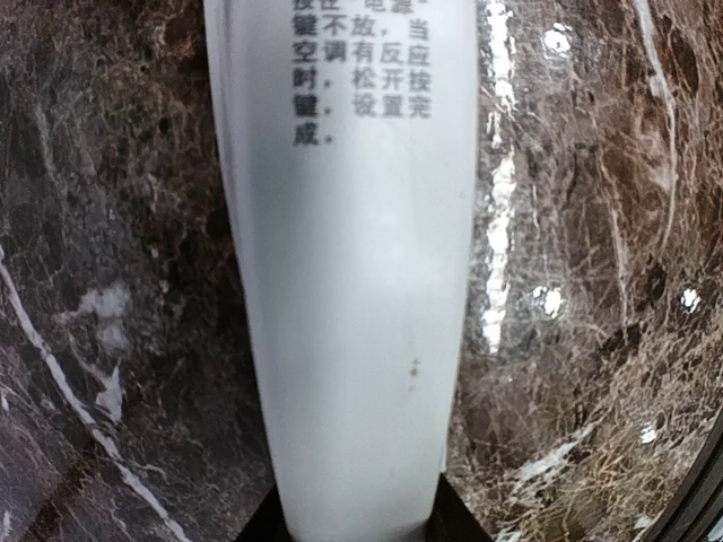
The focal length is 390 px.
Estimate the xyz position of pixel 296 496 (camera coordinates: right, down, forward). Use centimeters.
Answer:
(-1.0, 4.0, 6.1)

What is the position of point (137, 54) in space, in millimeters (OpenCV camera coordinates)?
(-43, -43, 61)

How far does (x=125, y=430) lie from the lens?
9.0 centimetres

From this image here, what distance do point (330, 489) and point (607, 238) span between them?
7.6cm

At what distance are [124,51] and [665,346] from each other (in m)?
0.15

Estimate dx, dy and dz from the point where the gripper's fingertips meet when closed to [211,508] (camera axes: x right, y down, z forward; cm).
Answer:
(-4.6, 2.0, 0.8)

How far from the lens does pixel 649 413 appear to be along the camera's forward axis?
0.295 ft

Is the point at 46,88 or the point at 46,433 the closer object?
the point at 46,88

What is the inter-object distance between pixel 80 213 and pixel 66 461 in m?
0.09

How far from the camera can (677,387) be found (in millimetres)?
87

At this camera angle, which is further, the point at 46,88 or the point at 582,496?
the point at 582,496

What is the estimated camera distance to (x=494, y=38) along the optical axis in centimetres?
6.0

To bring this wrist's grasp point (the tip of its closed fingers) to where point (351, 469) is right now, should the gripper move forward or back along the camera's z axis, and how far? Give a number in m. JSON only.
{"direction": "back", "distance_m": 0.033}

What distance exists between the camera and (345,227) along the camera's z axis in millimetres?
47

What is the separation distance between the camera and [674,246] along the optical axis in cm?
7.3

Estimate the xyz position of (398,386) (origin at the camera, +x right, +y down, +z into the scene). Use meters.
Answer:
(0.007, 0.017, 0.055)

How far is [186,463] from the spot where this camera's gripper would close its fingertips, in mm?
49

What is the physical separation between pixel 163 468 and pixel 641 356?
138 mm

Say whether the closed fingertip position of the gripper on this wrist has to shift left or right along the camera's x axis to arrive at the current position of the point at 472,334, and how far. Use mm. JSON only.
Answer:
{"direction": "right", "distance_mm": 23}

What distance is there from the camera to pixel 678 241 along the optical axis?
0.07m

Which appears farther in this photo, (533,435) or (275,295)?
(533,435)

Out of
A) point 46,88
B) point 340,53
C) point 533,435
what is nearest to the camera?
point 340,53

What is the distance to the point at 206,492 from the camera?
0.10 m

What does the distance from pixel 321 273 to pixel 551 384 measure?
0.229 feet

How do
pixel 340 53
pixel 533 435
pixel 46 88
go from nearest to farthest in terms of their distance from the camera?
pixel 340 53, pixel 46 88, pixel 533 435

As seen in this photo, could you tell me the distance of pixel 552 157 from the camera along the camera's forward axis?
0.221 ft

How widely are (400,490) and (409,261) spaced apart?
43mm
